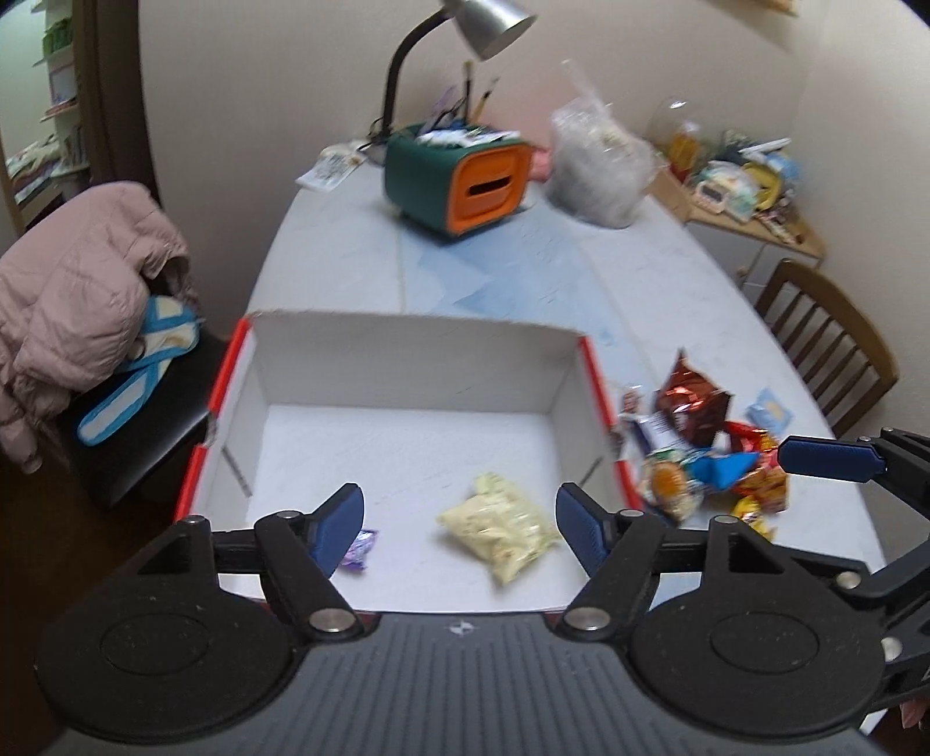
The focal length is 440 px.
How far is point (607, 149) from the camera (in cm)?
62.3
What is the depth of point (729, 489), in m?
0.344
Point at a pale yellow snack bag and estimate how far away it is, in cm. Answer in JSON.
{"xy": [500, 524], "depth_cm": 29.6}
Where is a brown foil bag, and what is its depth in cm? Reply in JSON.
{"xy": [692, 402], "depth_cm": 38.2}
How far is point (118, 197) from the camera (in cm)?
62.9
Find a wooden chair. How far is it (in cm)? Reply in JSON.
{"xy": [826, 343], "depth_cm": 84.7}
